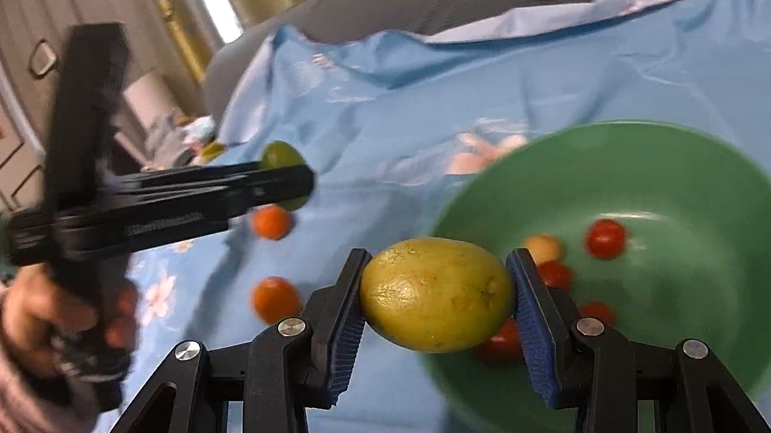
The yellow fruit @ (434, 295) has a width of 4 cm.
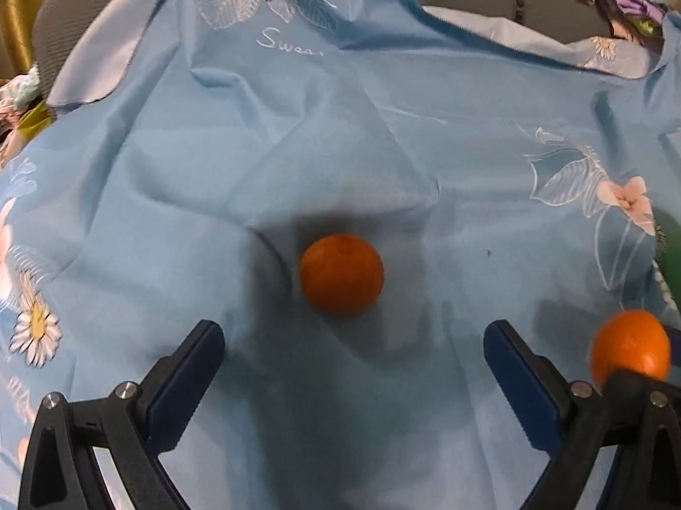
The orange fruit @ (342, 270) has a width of 4 cm.
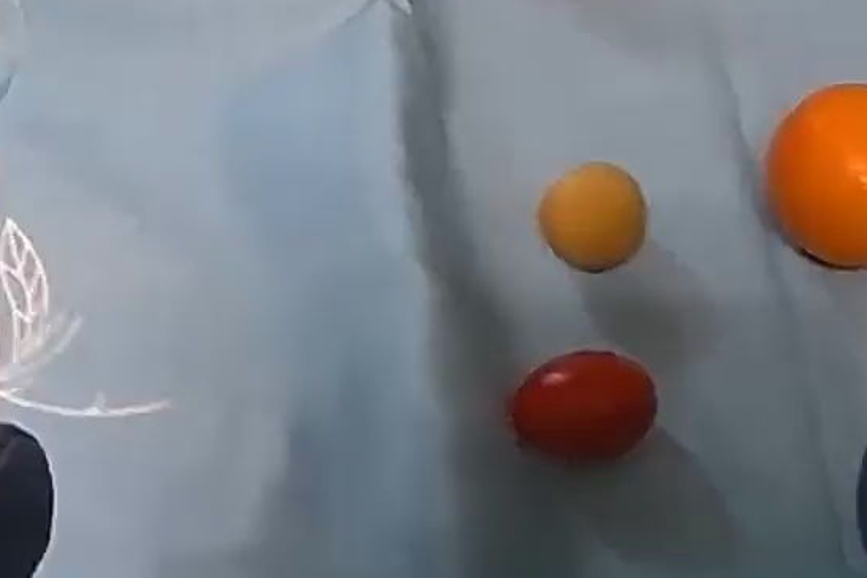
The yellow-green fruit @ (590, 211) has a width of 3 cm.
